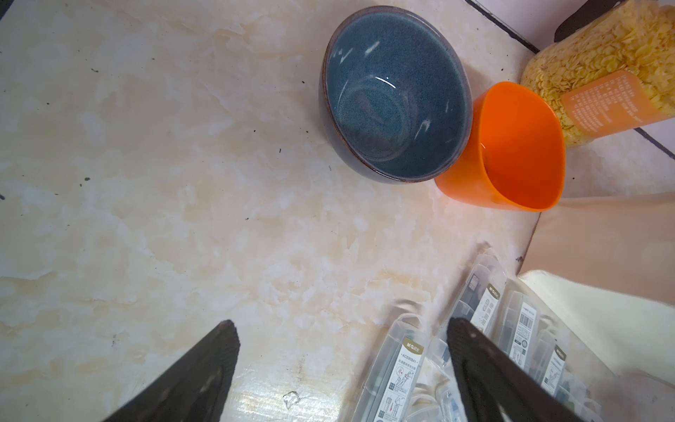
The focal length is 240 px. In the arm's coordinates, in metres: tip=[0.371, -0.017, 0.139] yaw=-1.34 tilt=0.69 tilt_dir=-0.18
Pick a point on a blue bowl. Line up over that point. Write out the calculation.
Blue bowl: pixel (394, 93)
Going straight down, the gripper lands at: (296, 285)
Gap right in the image: about 0.096 m
Gap up in the image: about 0.182 m
Image right, in the arm's axes = (cos(yaw), sin(yaw)) = (cos(-1.34), sin(-1.34)) = (0.229, -0.973)
Image up, in the arm's axes = (-sin(yaw), cos(yaw)) = (0.973, 0.229)
Move = gap right * image right + gap up * image up = 0.096 * (0.229, -0.973) + 0.182 * (0.973, 0.229) = (0.199, -0.052) m
Target = tip + move = (0.371, -0.017) + (0.199, -0.052) = (0.570, -0.069) m
Distance to move = sqrt(0.199^2 + (-0.052)^2) = 0.206 m
Lined up before moving (within 0.02 m)? 0.206 >= 0.02, so no
